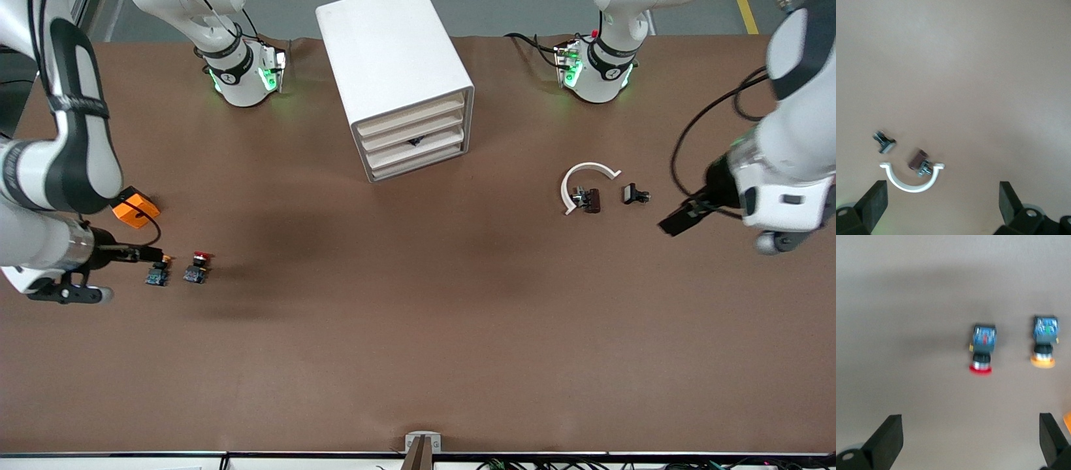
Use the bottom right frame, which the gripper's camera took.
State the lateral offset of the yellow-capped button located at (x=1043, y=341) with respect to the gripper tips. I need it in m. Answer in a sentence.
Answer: Compared with the fingertips, the yellow-capped button located at (x=1043, y=341) sits off to the side by 0.100 m right.
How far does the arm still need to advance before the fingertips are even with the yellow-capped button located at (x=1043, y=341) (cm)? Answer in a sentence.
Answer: Ignoring sideways offset, the yellow-capped button located at (x=1043, y=341) is ahead of the fingertips along the gripper's pointing direction by 19.6 cm.
